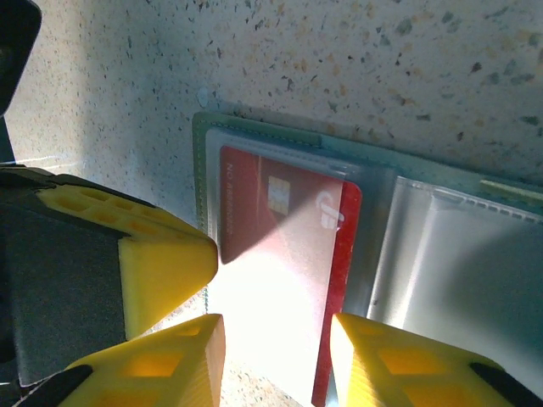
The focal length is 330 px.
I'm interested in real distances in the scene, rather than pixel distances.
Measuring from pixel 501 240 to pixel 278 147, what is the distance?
2.46 inches

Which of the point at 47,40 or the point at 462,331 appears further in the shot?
the point at 47,40

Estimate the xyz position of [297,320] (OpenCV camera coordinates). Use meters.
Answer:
(0.008, 0.038, 0.112)

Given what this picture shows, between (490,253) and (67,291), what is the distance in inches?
4.44

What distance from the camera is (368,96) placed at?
8.6 centimetres

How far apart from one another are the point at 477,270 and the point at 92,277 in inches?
4.05

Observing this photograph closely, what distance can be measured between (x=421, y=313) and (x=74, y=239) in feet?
0.320

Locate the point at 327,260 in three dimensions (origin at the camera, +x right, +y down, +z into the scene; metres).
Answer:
(0.016, 0.016, 0.097)

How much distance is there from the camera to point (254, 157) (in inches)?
4.27

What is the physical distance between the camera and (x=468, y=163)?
0.074 m

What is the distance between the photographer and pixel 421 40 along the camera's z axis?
0.244 feet

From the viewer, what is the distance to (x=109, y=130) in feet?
0.692

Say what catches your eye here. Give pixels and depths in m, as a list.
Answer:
- red credit card (280, 213): 0.106 m

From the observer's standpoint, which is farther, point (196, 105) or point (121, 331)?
point (196, 105)

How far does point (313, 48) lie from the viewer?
0.094 meters

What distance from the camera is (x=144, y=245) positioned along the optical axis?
0.335ft

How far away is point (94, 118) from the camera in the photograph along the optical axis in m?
0.223

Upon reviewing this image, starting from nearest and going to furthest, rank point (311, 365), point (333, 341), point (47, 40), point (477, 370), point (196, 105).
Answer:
1. point (477, 370)
2. point (333, 341)
3. point (311, 365)
4. point (196, 105)
5. point (47, 40)
